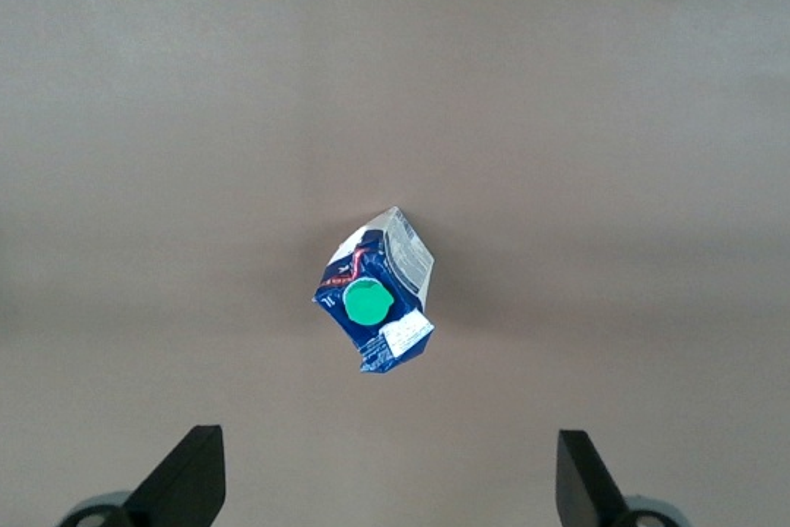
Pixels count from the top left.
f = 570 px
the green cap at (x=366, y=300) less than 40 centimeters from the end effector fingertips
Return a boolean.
true

